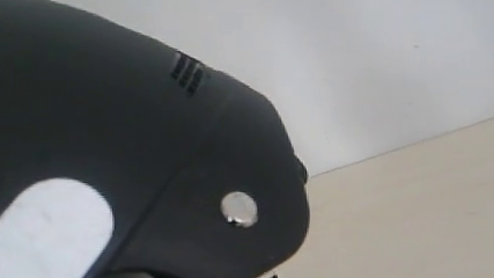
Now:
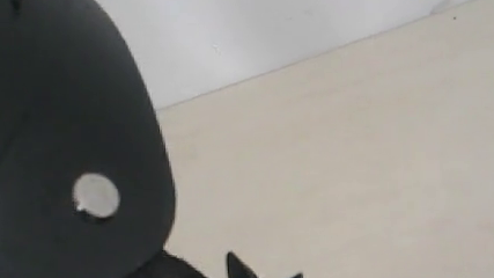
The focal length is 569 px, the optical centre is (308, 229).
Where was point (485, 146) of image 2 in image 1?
out of view
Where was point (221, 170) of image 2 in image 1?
[327, 244]
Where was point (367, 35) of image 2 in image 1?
[464, 122]
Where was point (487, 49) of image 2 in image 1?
out of view
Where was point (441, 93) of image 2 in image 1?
out of view
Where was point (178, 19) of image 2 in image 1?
[294, 112]
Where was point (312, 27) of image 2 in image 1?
[414, 116]
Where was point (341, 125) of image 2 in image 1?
[442, 204]
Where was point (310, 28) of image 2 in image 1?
[411, 117]
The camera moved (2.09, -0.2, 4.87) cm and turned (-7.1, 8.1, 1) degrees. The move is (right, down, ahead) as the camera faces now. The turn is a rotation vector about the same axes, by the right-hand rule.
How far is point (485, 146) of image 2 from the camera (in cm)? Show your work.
Same point in image 1: out of view, so can't triangulate
Depth ≈ 43.8 cm
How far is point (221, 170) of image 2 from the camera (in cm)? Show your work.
Same point in image 1: (327, 244)
Lens distortion: small
Without the rotation = (327, 244) rotated by (7.1, -8.1, -1) degrees = (246, 173)
Disparity in x = 246 − 221 = 25 px
Pixels from centre = 246 − 308 = -62 px
Depth = (focal length × move right − pixels from centre × move ahead) / disparity = (569 × 2.09 − (-62) × 4.87) / 25 = (1189.21 − (-301.94)) / 25 = 1491.15 / 25 = 59.6 cm
